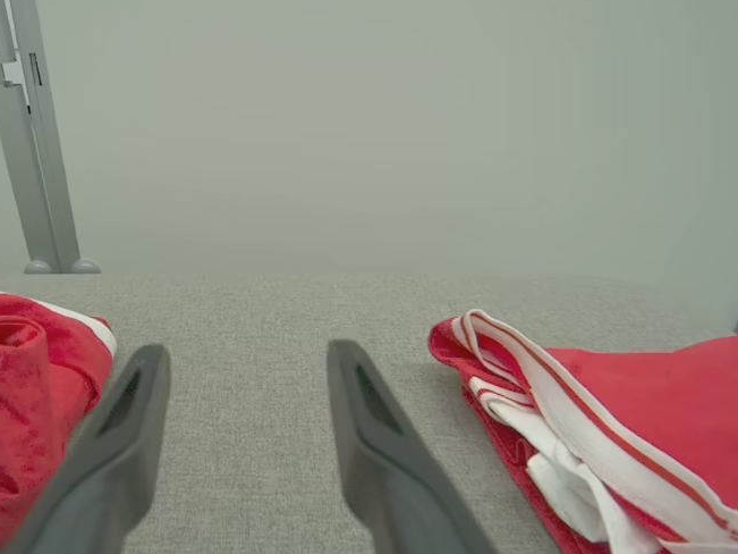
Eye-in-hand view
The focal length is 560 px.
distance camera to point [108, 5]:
58.5 centimetres.
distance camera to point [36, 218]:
67.2 centimetres.
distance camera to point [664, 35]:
70.6 centimetres.
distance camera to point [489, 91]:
70.1 centimetres.
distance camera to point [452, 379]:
33.4 centimetres.
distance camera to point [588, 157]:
75.4 centimetres.
